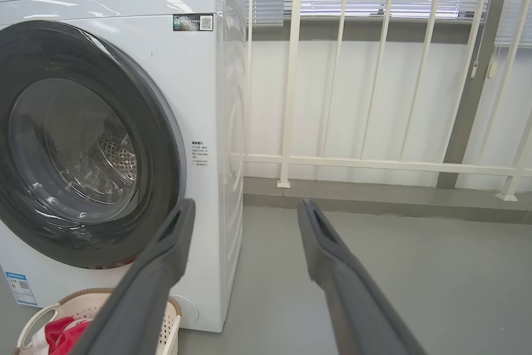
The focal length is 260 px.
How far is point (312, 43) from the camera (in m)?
1.316
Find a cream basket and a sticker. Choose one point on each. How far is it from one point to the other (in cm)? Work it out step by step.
Cream basket: at (80, 305), depth ≈ 63.0 cm
Sticker: at (187, 22), depth ≈ 42.2 cm
Gap across the image ≈ 64.0 cm
Depth gap = 63.0 - 42.2 = 20.8 cm
Total distance = √(gap across the image² + depth gap²) = √(64.0² + 20.8²) = 67.3 cm
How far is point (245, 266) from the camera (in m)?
0.946
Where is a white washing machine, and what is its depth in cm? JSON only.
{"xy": [89, 62], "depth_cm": 42.7}
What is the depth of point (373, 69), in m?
1.315
